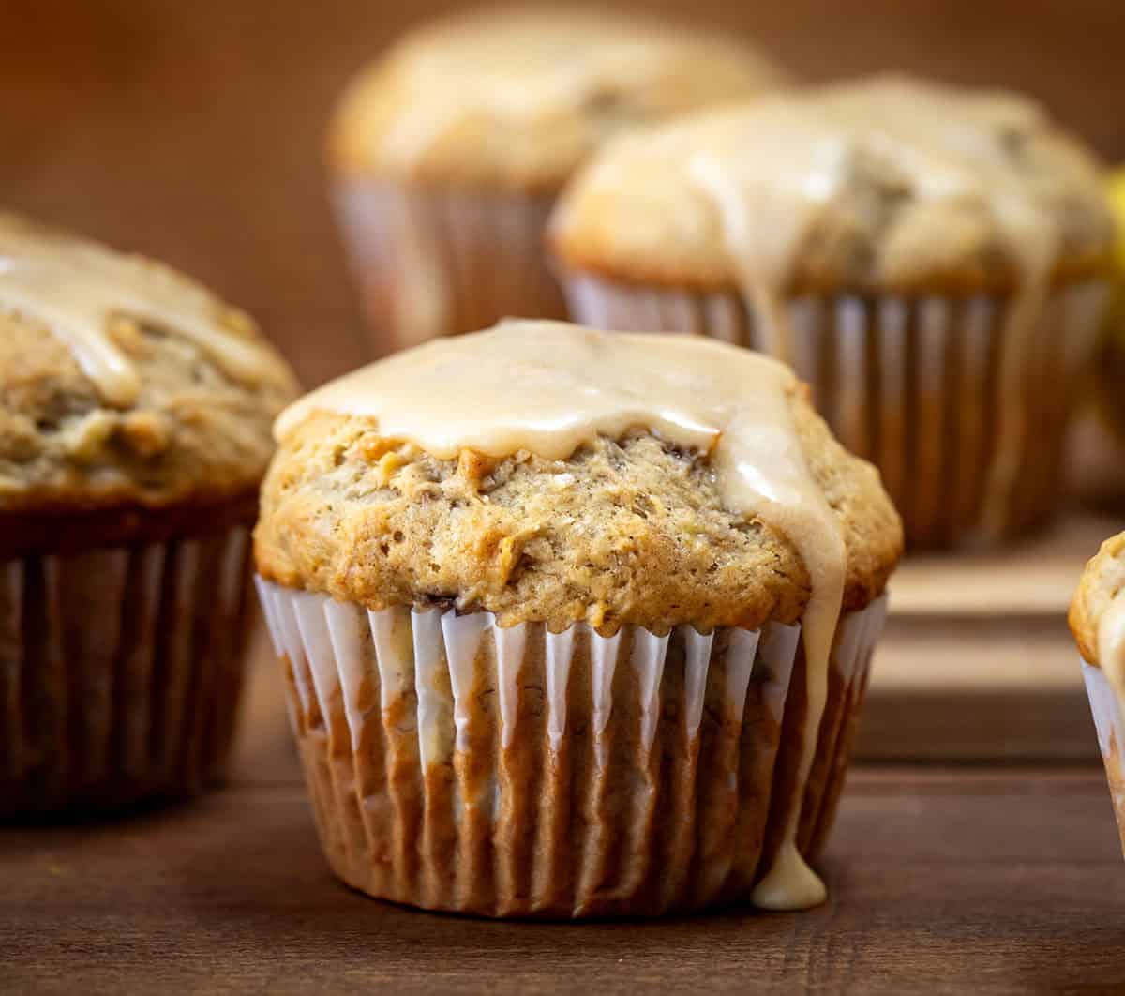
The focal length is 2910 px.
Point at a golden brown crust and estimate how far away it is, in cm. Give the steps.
Position in the image: (552, 528)
Edges: (264, 514), (899, 546)
Apparent size = √((899 - 264)² + (546 - 514)²) = 636 px
Real size ≈ 7.1 cm
Distance from the camera = focal length · real size / apparent size = 2910 · 7.1 / 636 = 32.5 cm
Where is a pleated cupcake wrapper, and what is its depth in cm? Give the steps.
Position in the image: (556, 756)
Edges: (299, 743), (844, 765)
Apparent size = √((844 - 299)² + (765 - 743)²) = 545 px
Real size ≈ 6.2 cm
Distance from the camera = focal length · real size / apparent size = 2910 · 6.2 / 545 = 33.1 cm
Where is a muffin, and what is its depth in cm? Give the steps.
Position in the image: (574, 623)
Edges: (263, 510), (853, 721)
Apparent size = √((853 - 263)² + (721 - 510)²) = 627 px
Real size ≈ 7.1 cm
Distance from the camera = focal length · real size / apparent size = 2910 · 7.1 / 627 = 33.0 cm
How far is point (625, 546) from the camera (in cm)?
32.1
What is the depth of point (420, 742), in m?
0.33
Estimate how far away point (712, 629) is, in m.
0.33
